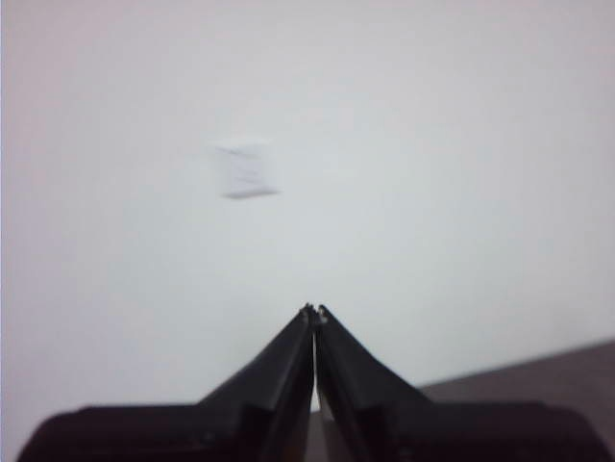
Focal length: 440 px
Looking at this photo, would you say the surface at <136, 157> is nearer to the camera than the surface at <472, 78>? Yes or no? Yes.
Can you estimate how far the surface at <261, 45> is from the surface at <114, 161>? 331 millimetres.
Order the surface at <114, 161> and the surface at <539, 308> by distance to the camera: which is closest? The surface at <114, 161>.
